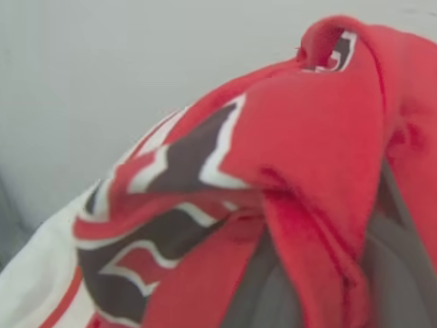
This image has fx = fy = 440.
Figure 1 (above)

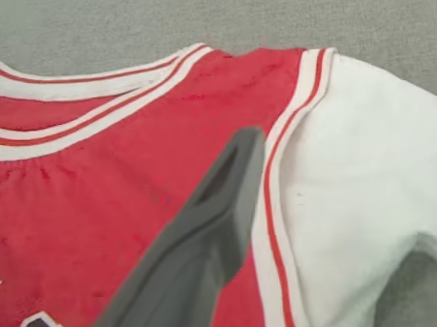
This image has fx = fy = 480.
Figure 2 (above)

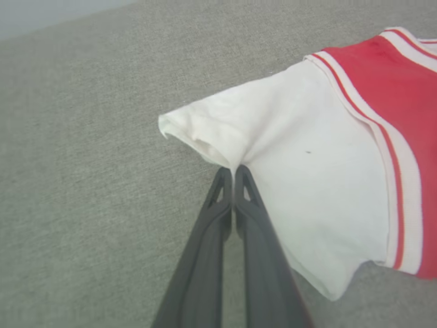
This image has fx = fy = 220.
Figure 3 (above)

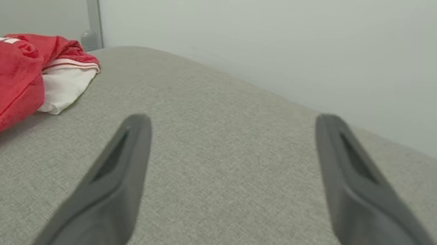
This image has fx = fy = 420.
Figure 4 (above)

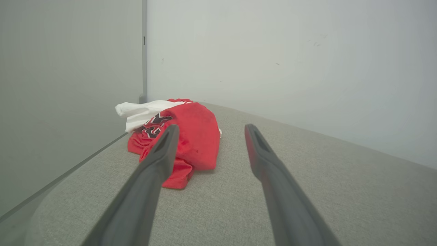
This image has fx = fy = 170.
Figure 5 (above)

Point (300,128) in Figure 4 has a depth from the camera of 469 millimetres.
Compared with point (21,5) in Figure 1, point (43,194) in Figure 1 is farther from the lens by 183 millimetres.
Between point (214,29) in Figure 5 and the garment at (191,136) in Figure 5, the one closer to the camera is the garment at (191,136) in Figure 5.
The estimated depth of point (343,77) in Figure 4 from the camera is 644 millimetres.
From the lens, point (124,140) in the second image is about 255 millimetres away.
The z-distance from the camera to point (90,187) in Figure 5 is 254 millimetres.
